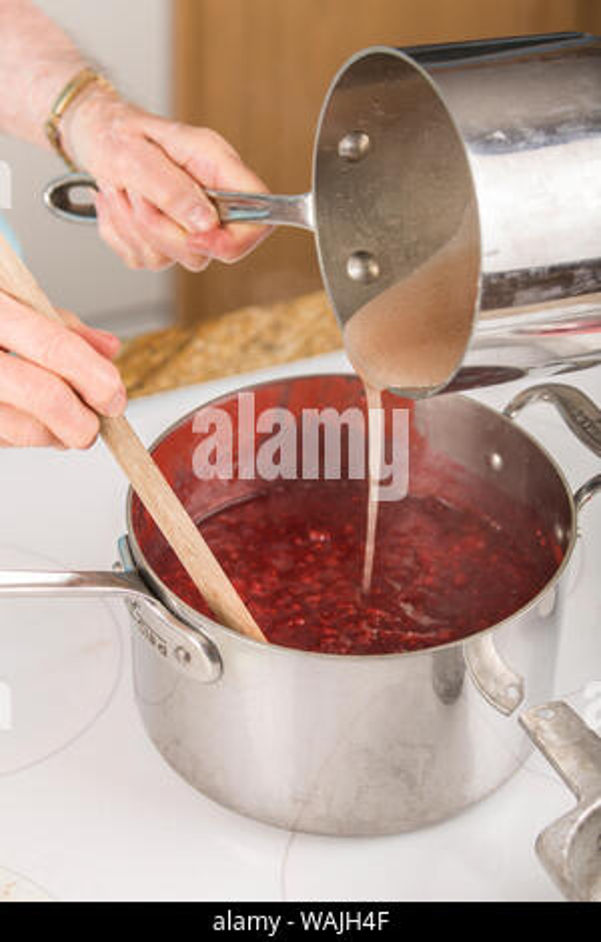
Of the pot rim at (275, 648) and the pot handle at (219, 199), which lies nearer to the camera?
I'd say the pot rim.
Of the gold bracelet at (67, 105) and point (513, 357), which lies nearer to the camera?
I'd say point (513, 357).
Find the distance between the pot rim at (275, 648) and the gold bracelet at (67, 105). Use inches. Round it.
Close to 17 in.
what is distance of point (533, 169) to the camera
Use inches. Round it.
Around 33 in.
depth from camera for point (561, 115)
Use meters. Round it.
0.85 m, roughly.
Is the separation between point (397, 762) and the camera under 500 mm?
no
